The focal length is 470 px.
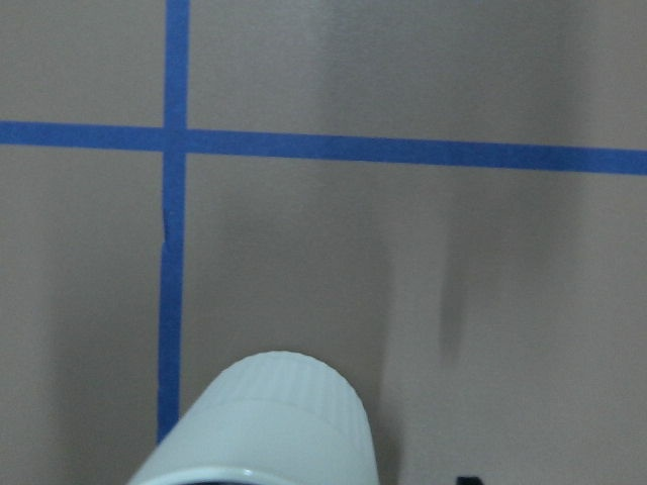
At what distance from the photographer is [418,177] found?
0.194m

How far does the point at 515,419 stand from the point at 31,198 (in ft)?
0.757

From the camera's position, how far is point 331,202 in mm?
197

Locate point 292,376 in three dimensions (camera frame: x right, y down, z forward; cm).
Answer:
(-1.2, 5.1, 17.5)

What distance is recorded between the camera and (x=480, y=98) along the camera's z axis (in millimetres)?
191

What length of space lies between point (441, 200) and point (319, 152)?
0.055 meters

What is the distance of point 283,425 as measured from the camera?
0.439 ft

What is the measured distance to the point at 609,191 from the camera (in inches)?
7.52

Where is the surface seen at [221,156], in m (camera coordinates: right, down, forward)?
(-0.044, -0.036, 0.198)

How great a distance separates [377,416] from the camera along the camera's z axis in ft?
0.669

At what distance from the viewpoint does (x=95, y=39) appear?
0.197 metres

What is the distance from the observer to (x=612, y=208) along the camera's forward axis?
19.2 cm

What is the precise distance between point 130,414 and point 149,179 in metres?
0.106

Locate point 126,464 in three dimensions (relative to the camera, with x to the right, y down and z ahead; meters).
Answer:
(-0.090, 0.102, 0.212)

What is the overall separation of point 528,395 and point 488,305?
1.69 inches

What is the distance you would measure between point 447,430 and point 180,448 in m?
0.124

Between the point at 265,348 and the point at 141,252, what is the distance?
0.068 metres

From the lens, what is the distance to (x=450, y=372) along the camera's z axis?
0.201 metres
